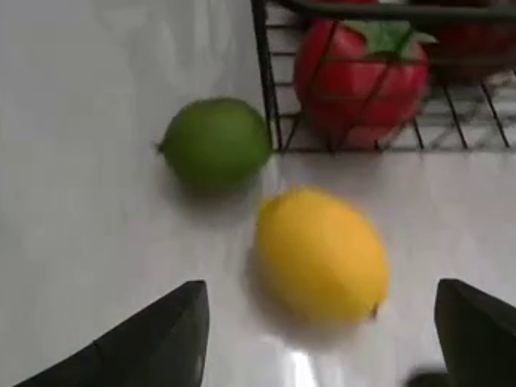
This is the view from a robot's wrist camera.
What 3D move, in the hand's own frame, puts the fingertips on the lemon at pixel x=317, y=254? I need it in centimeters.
Move the gripper 0.6 centimeters to the right, 3.0 centimeters down and 9.3 centimeters forward.

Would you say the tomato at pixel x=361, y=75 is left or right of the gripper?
Right, judging by the image.

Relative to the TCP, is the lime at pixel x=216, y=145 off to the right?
no

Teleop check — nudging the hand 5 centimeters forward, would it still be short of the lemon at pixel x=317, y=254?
yes

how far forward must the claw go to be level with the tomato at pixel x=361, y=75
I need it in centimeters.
Roughly 15.5 centimeters ahead of the tips.

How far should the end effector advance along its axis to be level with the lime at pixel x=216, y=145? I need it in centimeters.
Around 13.7 centimeters to go.

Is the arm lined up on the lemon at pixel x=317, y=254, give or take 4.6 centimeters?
yes

